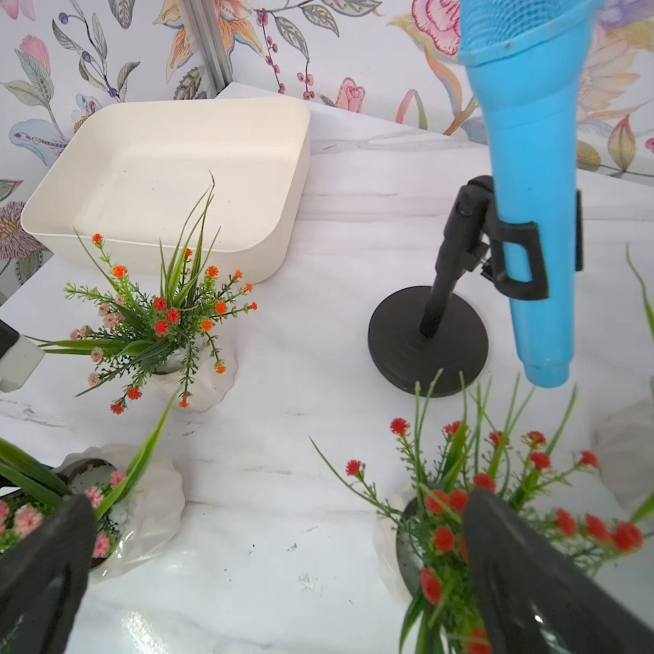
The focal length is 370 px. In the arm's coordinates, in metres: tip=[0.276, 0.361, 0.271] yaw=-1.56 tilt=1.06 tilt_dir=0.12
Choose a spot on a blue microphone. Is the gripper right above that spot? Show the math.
Blue microphone: pixel (521, 186)
Spot straight below the gripper: (334, 560)
Gap right in the image: about 0.115 m
Gap up in the image: about 0.138 m
Image right, in the arm's axes = (cos(yaw), sin(yaw)) = (cos(-1.56), sin(-1.56)) = (0.011, -1.000)
Image up, in the arm's axes = (-sin(yaw), cos(yaw)) = (1.000, 0.011)
Move = gap right * image right + gap up * image up = 0.115 * (0.011, -1.000) + 0.138 * (1.000, 0.011) = (0.139, -0.113) m
Goal = tip + move = (0.276, 0.361) + (0.139, -0.113) = (0.415, 0.248) m
Length of the move = sqrt(0.139^2 + (-0.113)^2) = 0.179 m
Lined up (within 0.02 m)? 0.179 >= 0.02, so no
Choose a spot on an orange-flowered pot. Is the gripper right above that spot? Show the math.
Orange-flowered pot: pixel (169, 334)
Spot straight below the gripper: (334, 560)
Gap right in the image: about -0.099 m
Gap up in the image: about 0.123 m
Image right, in the arm's axes = (cos(yaw), sin(yaw)) = (cos(-1.56), sin(-1.56)) = (0.011, -1.000)
Image up, in the arm's axes = (-sin(yaw), cos(yaw)) = (1.000, 0.011)
Move = gap right * image right + gap up * image up = -0.099 * (0.011, -1.000) + 0.123 * (1.000, 0.011) = (0.122, 0.100) m
Goal = tip + move = (0.276, 0.361) + (0.122, 0.100) = (0.398, 0.461) m
Length of the move = sqrt(0.122^2 + 0.100^2) = 0.158 m
Lined up (within 0.02 m)? 0.158 >= 0.02, so no
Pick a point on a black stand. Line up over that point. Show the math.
Black stand: pixel (427, 345)
Spot straight below the gripper: (334, 560)
Gap right in the image: about 0.105 m
Gap up in the image: about 0.166 m
Image right, in the arm's axes = (cos(yaw), sin(yaw)) = (cos(-1.56), sin(-1.56)) = (0.011, -1.000)
Image up, in the arm's axes = (-sin(yaw), cos(yaw)) = (1.000, 0.011)
Move = gap right * image right + gap up * image up = 0.105 * (0.011, -1.000) + 0.166 * (1.000, 0.011) = (0.167, -0.103) m
Goal = tip + move = (0.276, 0.361) + (0.167, -0.103) = (0.443, 0.258) m
Length of the move = sqrt(0.167^2 + (-0.103)^2) = 0.196 m
Lined up to begin with (within 0.02 m)? 0.196 >= 0.02, so no
